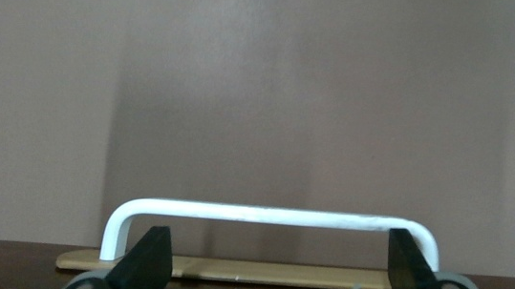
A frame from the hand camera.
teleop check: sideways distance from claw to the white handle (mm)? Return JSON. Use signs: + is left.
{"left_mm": 64}

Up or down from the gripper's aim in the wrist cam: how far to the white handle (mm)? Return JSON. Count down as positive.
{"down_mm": -10}

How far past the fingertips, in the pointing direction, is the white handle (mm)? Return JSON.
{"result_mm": 25}

